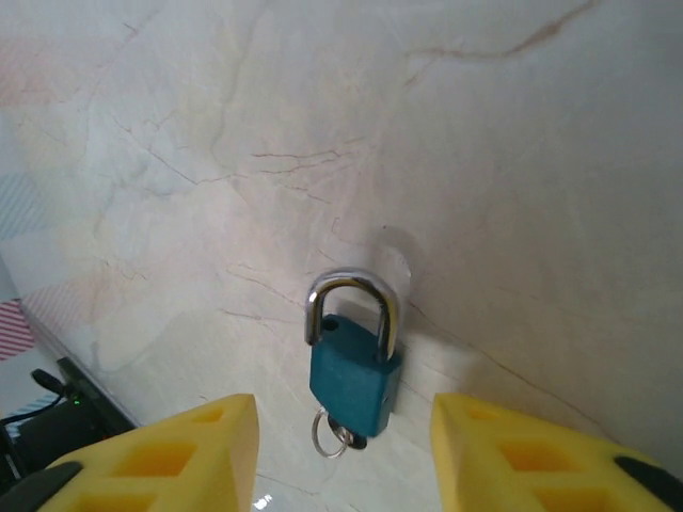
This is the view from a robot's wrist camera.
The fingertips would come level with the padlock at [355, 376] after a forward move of 0.9 centimetres.
